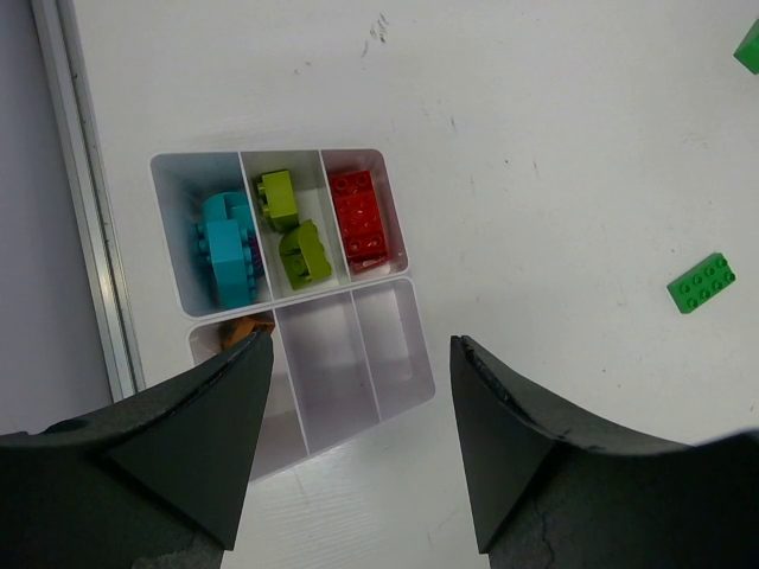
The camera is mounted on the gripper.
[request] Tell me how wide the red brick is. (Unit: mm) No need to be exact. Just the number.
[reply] 32
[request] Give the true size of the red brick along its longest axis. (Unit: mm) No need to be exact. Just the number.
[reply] 78
